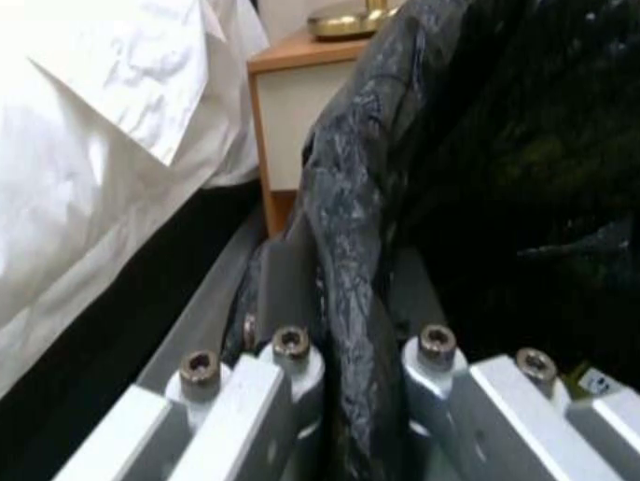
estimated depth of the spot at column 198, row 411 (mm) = 85
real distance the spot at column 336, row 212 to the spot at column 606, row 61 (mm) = 121
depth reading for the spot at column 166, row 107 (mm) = 461
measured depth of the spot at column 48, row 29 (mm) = 401
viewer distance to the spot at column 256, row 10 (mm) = 1018
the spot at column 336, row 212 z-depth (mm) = 111
